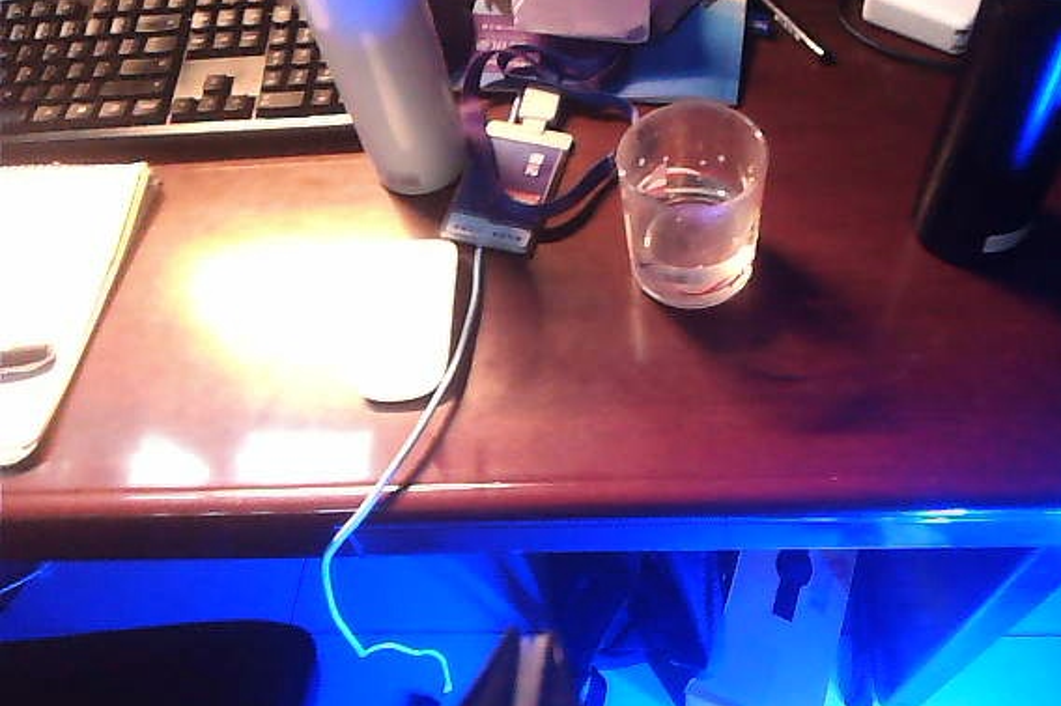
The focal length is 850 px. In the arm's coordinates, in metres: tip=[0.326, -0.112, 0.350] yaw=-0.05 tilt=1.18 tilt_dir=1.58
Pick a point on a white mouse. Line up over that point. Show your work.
White mouse: pixel (404, 335)
Where the gripper would land: below the picture
Error right in the picture ≈ -0.152 m
Error up in the picture ≈ 0.260 m
Picture right, in the arm's axes = (cos(yaw), sin(yaw)) = (cos(-0.05), sin(-0.05)) = (0.999, -0.050)
Picture up, in the arm's axes = (-sin(yaw), cos(yaw)) = (0.050, 0.999)
Move = error right * picture right + error up * picture up = -0.152 * (0.999, -0.050) + 0.260 * (0.050, 0.999) = (-0.139, 0.267) m
Goal = tip + move = (0.326, -0.112) + (-0.139, 0.267) = (0.187, 0.155) m
Length of the move = sqrt((-0.139)^2 + 0.267^2) = 0.301 m
Lined up already (within 0.02 m)? 0.301 >= 0.02, so no
